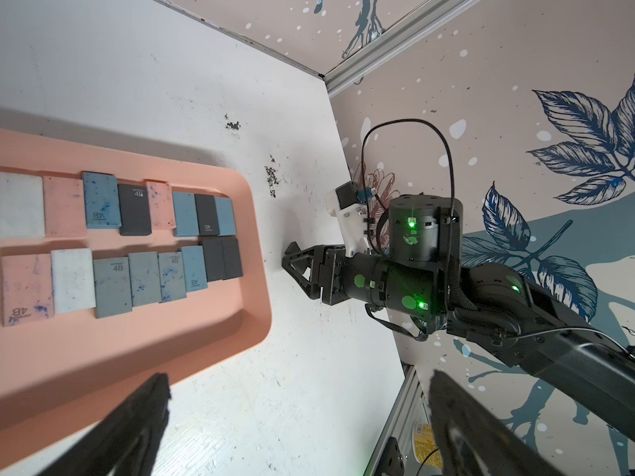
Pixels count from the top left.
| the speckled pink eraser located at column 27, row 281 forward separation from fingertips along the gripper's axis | 90 millimetres |
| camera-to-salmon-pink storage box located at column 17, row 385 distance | 179 millimetres |
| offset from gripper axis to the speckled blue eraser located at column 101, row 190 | 169 millimetres left / 14 millimetres up |
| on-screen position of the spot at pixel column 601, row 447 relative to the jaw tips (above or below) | below |
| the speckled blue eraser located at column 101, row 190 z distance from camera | 231 millimetres |
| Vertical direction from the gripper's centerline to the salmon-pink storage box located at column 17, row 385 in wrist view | down |
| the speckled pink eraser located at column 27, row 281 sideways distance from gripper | 189 millimetres left |
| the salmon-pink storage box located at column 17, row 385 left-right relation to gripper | left |
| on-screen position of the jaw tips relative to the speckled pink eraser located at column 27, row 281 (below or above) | below |
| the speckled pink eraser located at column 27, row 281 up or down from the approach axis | down |
